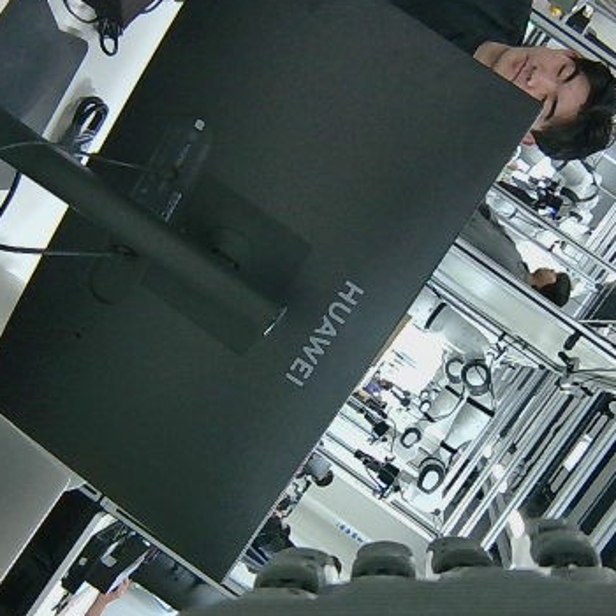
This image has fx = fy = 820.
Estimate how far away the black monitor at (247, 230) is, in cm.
76.3
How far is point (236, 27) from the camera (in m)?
0.71
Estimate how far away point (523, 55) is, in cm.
153.3
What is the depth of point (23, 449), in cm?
89.7
